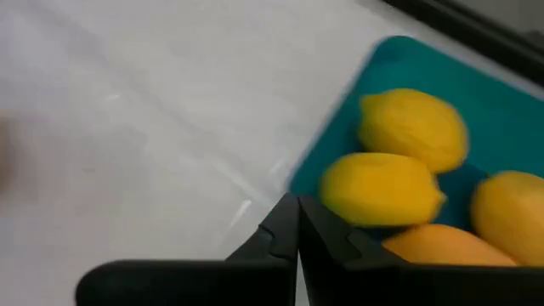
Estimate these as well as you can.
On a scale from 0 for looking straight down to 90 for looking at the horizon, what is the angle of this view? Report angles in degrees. 20
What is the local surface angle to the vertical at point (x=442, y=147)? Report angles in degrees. 70
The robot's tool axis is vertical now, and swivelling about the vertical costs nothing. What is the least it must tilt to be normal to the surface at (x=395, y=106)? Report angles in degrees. 19
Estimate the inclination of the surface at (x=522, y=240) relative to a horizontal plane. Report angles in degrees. 54
